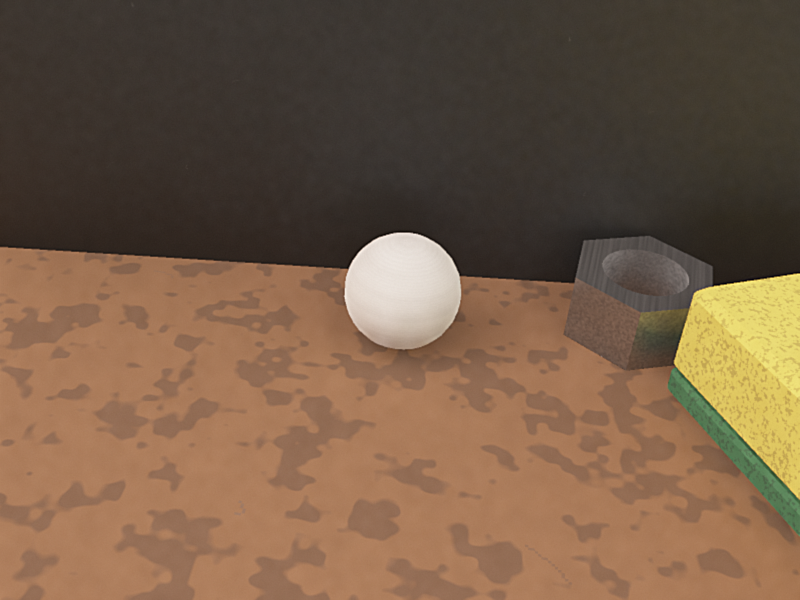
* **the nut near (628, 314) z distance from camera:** 0.240 m
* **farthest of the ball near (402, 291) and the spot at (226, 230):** the spot at (226, 230)
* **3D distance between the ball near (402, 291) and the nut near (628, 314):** 0.054 m
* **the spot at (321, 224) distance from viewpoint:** 0.266 m
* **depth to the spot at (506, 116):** 0.250 m
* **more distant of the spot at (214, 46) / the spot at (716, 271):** the spot at (716, 271)
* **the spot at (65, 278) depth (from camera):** 0.258 m
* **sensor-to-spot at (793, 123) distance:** 0.253 m
